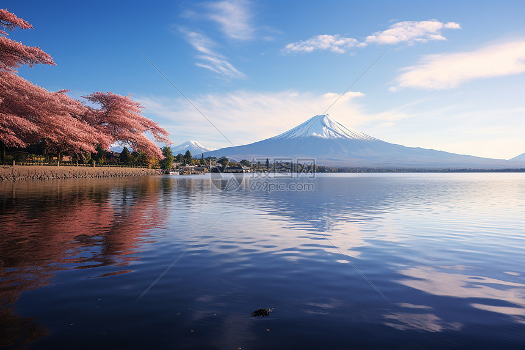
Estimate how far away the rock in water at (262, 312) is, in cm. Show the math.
Edge pixels: (251, 313), (272, 311)
True span ~ 32.0 cm
Span in pixels = sqrt((272 - 251)**2 + (313 - 311)**2) = 21 px
Focal length ~ 320 px
Distance = focal length * true span / span in pixels = 320 * 32.0 / 21 = 487.6 cm
